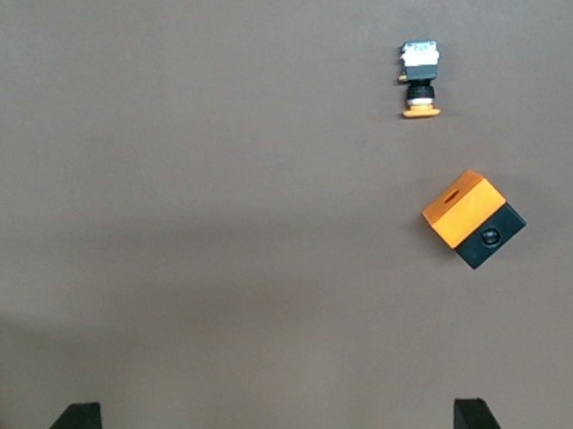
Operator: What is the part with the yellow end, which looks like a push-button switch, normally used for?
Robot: A push-button switch is normally used to control a machine or an electrical circuit by pressing it.
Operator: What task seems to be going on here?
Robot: A gripper seems to be positioned over a surface to pick up or handle the parts lying on it.
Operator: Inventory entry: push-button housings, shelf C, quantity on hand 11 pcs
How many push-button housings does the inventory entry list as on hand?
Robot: The entry lists 11 pcs on hand.
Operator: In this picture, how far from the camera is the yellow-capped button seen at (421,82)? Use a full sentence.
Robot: The distance between the camera and the yellow-capped button seen at (421,82) comes out to 61.5 cm.
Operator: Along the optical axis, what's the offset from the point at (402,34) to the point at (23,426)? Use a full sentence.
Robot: How much farther the point at (23,426) is than the point at (402,34) from the camera: 12.7 cm.
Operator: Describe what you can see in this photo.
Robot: Two small objects lie on a plain grey-brown surface, both on the right side of the view. One is an orange and black box with a hole in its side, and the other is a narrow part with a white and dark body and a yellow end. Two dark gripper fingertips show along the bottom edge.
